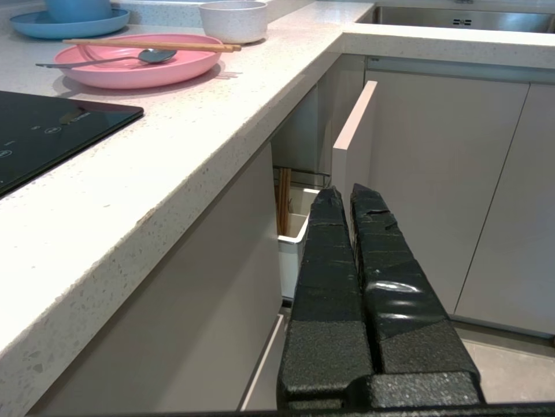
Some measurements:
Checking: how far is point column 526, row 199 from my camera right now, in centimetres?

77.1 cm

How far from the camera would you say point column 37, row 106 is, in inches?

14.9 in

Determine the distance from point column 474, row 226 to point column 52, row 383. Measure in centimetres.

87.1 cm

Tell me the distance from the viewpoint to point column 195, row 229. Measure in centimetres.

33.2 cm

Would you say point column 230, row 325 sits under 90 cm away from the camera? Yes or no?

yes

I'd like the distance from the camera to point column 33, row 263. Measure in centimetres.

20.9 cm

